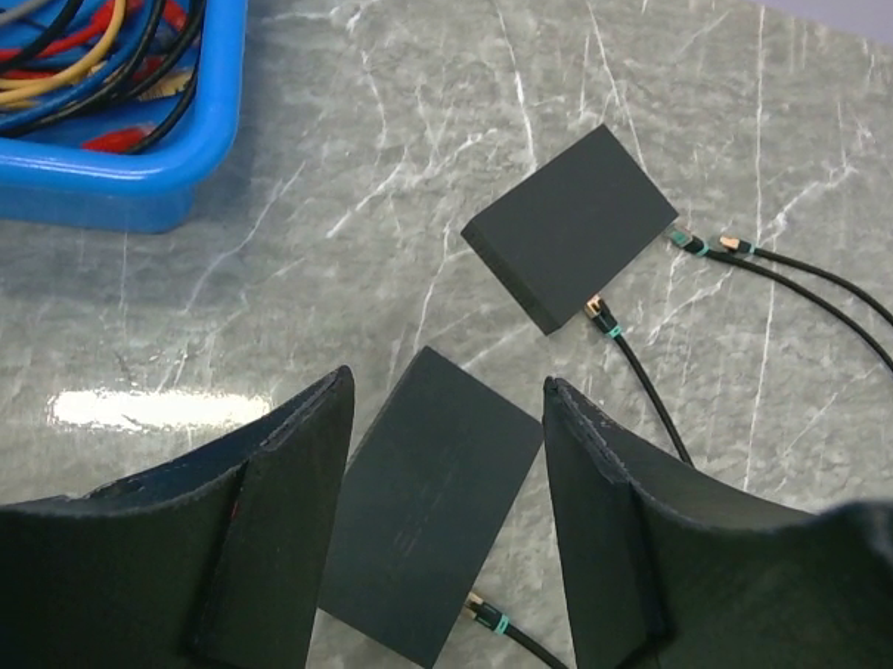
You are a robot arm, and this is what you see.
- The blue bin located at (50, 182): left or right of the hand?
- Left.
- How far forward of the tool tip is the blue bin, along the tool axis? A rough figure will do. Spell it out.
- Eleven centimetres.
